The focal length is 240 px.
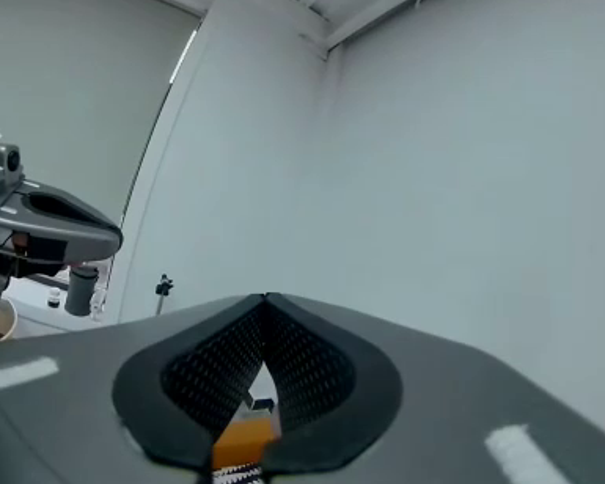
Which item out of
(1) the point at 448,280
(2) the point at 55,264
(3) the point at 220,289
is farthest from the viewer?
(3) the point at 220,289

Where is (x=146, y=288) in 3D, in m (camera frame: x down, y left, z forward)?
(0.313, 0.906, 1.257)

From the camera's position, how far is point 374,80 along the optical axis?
1.227 m

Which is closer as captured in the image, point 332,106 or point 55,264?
point 55,264

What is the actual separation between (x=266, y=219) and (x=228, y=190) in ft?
1.048

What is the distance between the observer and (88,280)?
1.079 meters

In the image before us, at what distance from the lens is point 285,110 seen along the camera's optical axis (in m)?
1.499

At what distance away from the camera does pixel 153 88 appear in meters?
1.033

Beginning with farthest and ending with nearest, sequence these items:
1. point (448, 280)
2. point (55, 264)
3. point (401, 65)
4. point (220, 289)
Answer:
point (220, 289) → point (401, 65) → point (448, 280) → point (55, 264)

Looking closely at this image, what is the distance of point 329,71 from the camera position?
1.557 metres

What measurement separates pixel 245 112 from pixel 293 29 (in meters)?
0.864

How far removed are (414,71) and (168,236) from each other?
5.457 ft

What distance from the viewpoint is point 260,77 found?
4.433 feet

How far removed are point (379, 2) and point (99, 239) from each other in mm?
1872

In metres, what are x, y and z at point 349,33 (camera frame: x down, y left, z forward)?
(-1.555, -0.420, 1.381)

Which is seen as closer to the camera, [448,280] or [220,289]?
[448,280]

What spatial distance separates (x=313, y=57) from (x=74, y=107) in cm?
179.1

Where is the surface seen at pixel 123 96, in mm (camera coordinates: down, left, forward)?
(-796, 1027, 957)

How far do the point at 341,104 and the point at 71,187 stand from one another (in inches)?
72.91

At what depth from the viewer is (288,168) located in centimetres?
158.8

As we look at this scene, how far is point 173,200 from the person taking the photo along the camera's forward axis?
1240 mm

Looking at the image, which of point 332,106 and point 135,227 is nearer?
point 135,227

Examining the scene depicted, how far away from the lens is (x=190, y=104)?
1161mm
